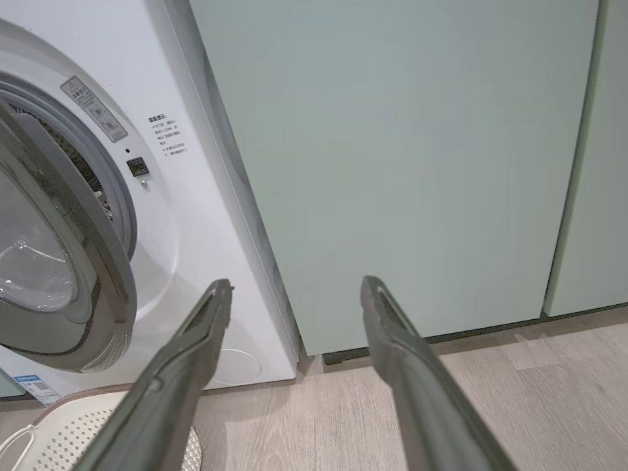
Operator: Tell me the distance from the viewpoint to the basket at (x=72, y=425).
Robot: Depth: 54.2 centimeters.
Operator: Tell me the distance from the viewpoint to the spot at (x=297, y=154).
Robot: Depth: 39.4 centimeters.
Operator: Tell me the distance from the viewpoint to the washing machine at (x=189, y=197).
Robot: Depth: 40.7 centimeters.
